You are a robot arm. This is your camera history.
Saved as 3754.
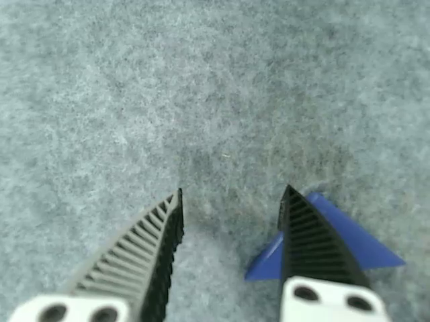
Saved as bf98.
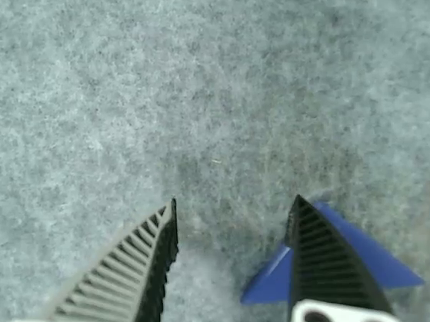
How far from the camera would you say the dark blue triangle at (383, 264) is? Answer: 0.127 m.
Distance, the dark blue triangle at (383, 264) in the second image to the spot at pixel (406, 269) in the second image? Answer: 0.009 m.
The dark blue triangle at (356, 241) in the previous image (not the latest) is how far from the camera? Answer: 0.128 m.
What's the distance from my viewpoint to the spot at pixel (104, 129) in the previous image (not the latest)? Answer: 0.137 m.
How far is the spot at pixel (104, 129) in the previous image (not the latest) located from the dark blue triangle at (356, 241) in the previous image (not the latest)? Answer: 0.120 m.
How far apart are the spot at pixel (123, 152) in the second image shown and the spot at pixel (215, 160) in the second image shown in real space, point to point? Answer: 0.037 m.
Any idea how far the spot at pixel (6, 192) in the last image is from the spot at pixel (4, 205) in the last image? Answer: 0.005 m.
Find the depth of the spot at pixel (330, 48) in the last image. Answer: 0.140 m.
